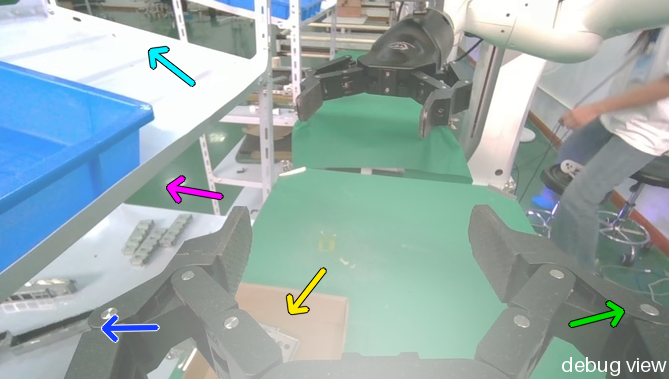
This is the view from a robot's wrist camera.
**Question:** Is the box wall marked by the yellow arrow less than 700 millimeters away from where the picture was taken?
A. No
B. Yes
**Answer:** B

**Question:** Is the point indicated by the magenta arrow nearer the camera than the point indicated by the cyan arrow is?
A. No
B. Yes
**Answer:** A

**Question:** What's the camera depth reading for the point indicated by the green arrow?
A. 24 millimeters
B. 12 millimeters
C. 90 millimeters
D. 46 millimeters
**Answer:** C

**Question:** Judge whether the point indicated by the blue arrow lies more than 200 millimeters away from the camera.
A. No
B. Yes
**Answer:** A

